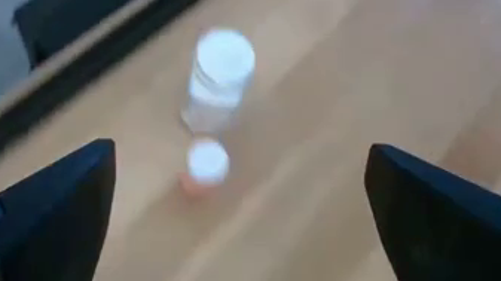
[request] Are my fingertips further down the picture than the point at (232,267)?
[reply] no
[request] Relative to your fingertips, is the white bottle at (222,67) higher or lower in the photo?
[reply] higher
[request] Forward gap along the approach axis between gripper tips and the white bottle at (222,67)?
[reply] 7.8 inches
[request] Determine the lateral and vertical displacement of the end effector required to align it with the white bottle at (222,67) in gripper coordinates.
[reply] 0.2 inches right, 1.7 inches down
